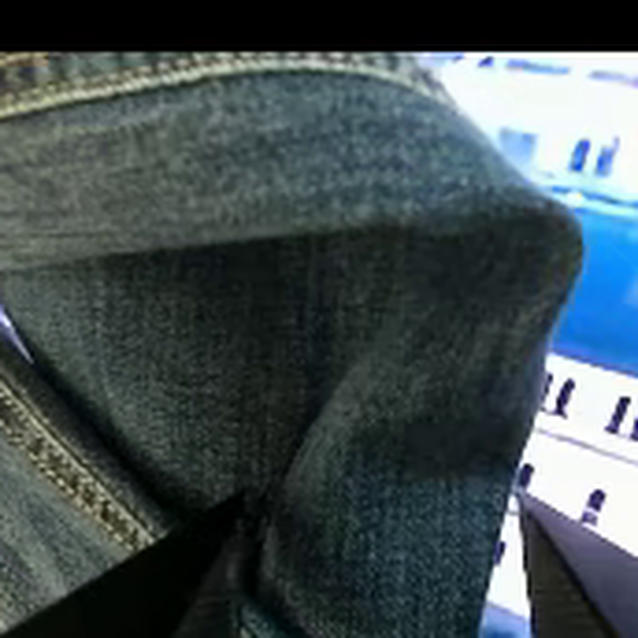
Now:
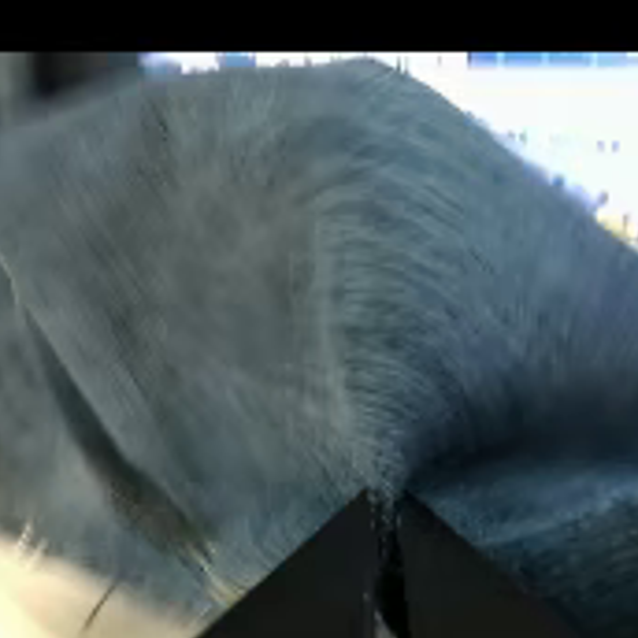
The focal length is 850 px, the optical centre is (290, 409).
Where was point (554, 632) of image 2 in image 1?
on the gripper
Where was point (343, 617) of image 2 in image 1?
on the gripper
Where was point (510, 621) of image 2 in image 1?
on the gripper
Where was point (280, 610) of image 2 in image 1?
on the gripper
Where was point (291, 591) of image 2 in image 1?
on the gripper
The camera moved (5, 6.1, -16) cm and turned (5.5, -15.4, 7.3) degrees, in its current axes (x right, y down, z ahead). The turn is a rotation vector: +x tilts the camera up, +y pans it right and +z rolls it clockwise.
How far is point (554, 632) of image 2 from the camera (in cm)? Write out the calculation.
In image 1: it moves with the camera, so can't triangulate
Depth by eye: about 10.8 cm
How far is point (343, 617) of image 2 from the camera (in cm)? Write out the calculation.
In image 1: it moves with the camera, so can't triangulate
Depth by eye: about 11.1 cm
